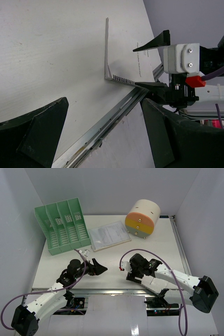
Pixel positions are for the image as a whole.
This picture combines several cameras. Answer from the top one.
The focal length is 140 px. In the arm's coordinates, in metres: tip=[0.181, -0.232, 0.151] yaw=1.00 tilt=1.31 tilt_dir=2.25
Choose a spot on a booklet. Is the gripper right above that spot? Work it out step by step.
Booklet: at (127, 52)
Where the gripper would land: (46, 108)
Offset right in the image ≈ 0.232 m
Offset up in the image ≈ 0.198 m
Image right, in the arm's axes = (cos(yaw), sin(yaw)) = (cos(1.00), sin(1.00)) = (0.540, 0.841)
Image up, in the arm's axes = (-sin(yaw), cos(yaw)) = (-0.841, 0.540)
Move = offset right × image right + offset up × image up = 0.232 × (0.540, 0.841) + 0.198 × (-0.841, 0.540) = (-0.041, 0.302) m
New position = tip + move = (0.181, -0.232) + (-0.041, 0.302) = (0.140, 0.070) m
Length of the move = √((-0.041)² + 0.302²) = 0.305 m
Lined up (within 0.02 m)? 0.305 ≥ 0.02, so no
